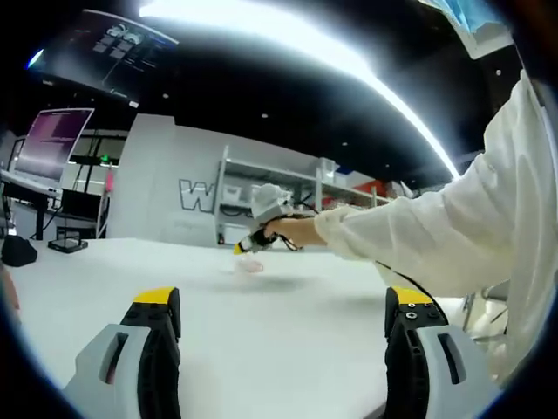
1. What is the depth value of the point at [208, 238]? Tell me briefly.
5 feet from the camera.
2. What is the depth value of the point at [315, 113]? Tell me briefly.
9 feet from the camera.
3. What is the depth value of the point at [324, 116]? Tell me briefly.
9 feet from the camera.
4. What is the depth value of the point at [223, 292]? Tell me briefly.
1 foot from the camera.
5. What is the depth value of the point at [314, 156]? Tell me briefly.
12 feet from the camera.
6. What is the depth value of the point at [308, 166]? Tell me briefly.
About 12 feet.
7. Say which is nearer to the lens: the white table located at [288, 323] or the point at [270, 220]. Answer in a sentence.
The closer one is the white table located at [288, 323].
